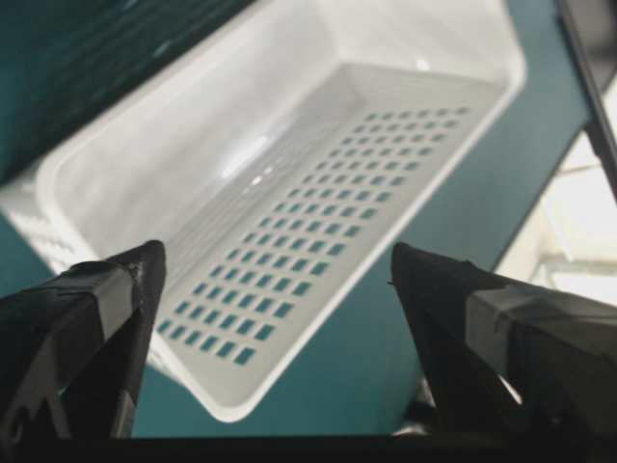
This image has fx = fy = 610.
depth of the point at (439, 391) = 141 mm
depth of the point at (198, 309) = 365 mm
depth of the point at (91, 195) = 355 mm
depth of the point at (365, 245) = 341 mm
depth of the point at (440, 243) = 570 mm
